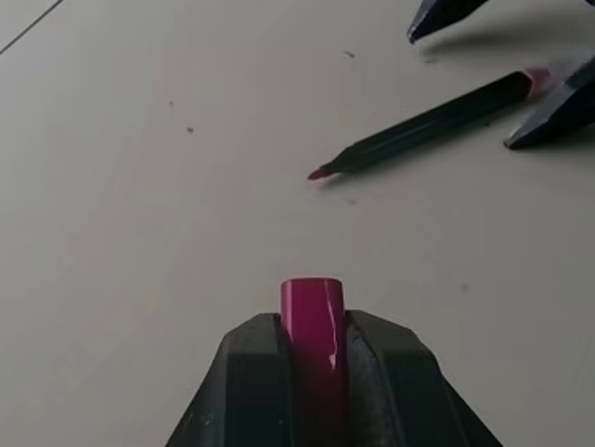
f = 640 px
If I drew a straight line from point (408, 405) to point (457, 49), how long would it be? Use m. Approx. 0.246 m
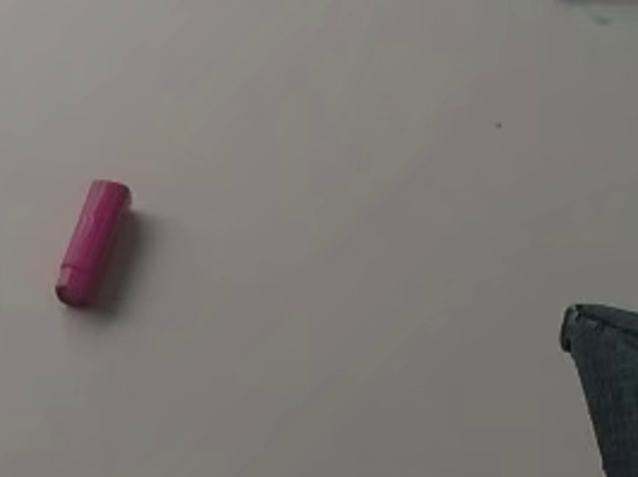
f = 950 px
If I drew a straight line from point (164, 346) to point (92, 300), how long would it be? Use m. Approx. 0.021 m
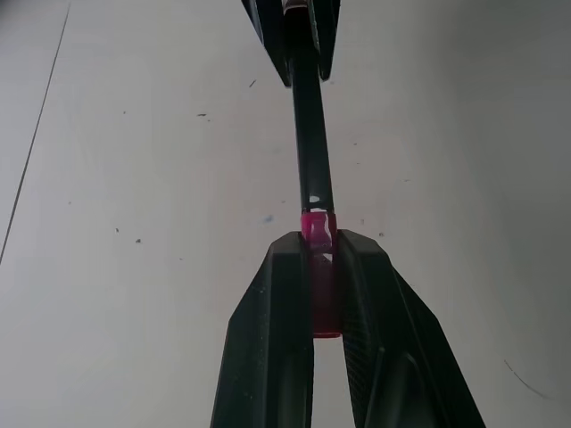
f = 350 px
If I drew a straight line from point (256, 225) to point (72, 413), how long would it be? Use m. Approx. 0.120 m
